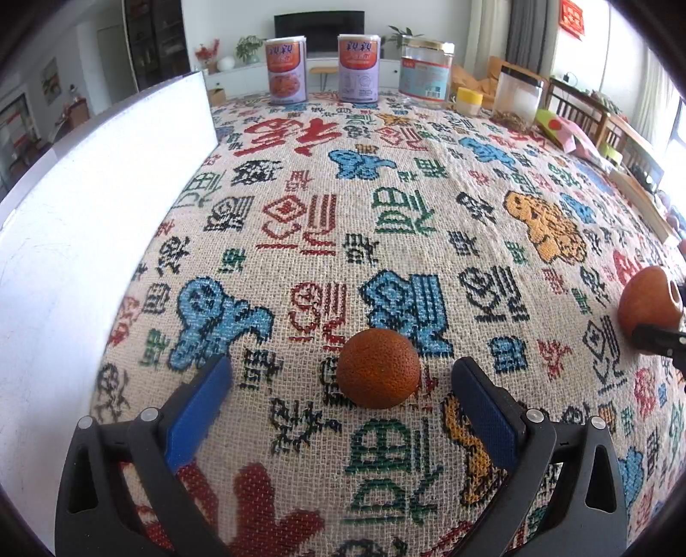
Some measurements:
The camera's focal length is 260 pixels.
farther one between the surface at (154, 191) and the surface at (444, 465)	The surface at (154, 191).
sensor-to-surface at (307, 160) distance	22.4 cm.
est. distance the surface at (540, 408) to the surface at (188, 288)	20.6 cm.
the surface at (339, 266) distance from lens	15.0 cm.
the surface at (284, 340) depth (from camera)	12.2 cm.
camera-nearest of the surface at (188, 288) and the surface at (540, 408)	The surface at (540, 408).
